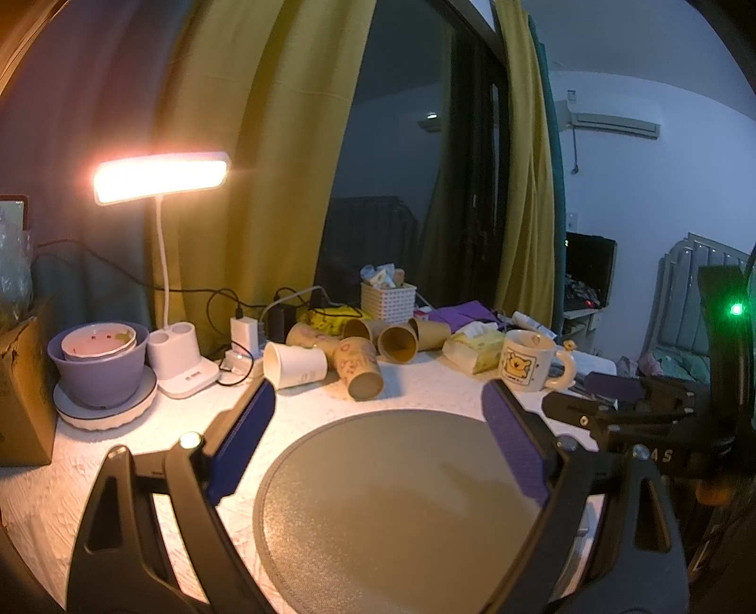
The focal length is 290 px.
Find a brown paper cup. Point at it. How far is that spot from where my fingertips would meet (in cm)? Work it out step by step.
Where the fingertips would meet: pixel (375, 381), depth ≈ 13.1 cm
Brown paper cup: pixel (358, 367), depth ≈ 39.8 cm
Ahead = object depth − fingertip depth = 39.8 − 13.1 = 26.7 cm
Right of the fingertips ≈ -2.4 cm
Down from the fingertips ≈ 5.2 cm
Distance = √(ahead² + right² + down²) = √(26.7² + (-2.4)² + 5.2²) = 27.3 cm
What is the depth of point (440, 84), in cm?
111.1
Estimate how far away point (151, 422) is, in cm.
26.0
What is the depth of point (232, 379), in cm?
41.0
